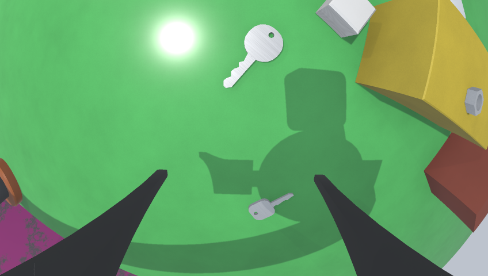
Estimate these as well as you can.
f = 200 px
What vertical correction in the tool frame aligns the tool tip with the key @ <257, 50>? Measure in inches. Roughly is fine.
up: 3 inches
In the gripper frame, what is the left/right and up/down move toward the block @ <346, 15>? Measure in inches. Roughly is fine.
right: 3 inches and up: 4 inches
Quick sanity check: is the key @ <266, 207> closer than 7 inches to the end effector tips? Return a boolean.
true
